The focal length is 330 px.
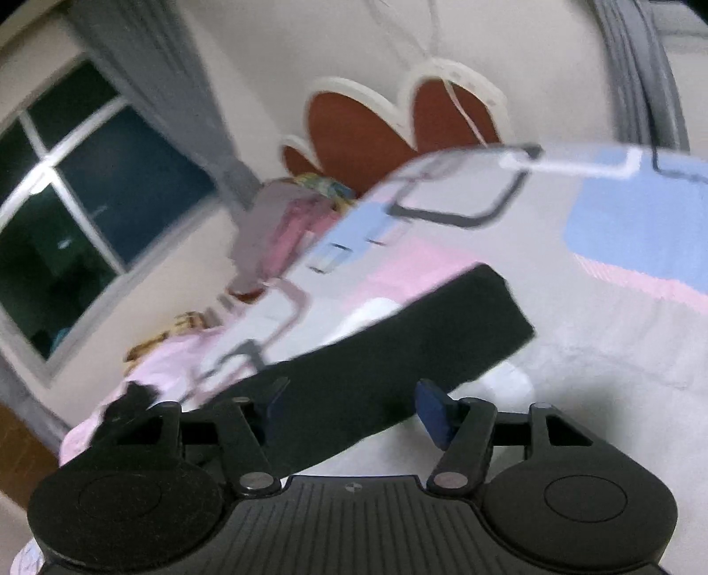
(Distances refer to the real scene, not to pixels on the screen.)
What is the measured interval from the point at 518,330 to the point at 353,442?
162 millimetres

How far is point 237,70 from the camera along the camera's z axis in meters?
1.435

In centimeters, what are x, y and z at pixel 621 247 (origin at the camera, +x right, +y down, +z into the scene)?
(25.3, -5.8, 23.8)

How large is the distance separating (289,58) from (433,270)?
52.28 inches

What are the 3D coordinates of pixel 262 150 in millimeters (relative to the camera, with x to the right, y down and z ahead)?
(-537, -894, 1664)

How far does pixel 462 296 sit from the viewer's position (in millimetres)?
279

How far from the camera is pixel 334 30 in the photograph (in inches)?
33.20

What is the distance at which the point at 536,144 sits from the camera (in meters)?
0.462

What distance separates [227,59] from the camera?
1.398 metres

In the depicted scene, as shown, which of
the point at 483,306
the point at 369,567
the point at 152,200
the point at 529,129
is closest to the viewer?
the point at 369,567

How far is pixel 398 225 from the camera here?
1.656 feet

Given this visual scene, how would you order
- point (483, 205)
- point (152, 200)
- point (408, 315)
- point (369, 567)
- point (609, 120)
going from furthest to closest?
point (152, 200), point (609, 120), point (483, 205), point (408, 315), point (369, 567)

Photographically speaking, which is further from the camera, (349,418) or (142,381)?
(142,381)

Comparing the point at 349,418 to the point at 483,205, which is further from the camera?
the point at 483,205

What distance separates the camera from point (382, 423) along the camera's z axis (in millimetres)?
255

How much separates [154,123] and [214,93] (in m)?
0.384

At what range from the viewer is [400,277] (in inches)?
15.83

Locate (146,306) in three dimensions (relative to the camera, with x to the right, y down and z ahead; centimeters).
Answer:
(-115.3, -1.0, 154.6)

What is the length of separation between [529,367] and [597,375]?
0.180ft

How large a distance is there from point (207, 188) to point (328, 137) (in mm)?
821

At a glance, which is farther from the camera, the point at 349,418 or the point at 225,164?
the point at 225,164

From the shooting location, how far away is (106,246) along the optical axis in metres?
1.395

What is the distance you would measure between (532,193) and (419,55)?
0.683m
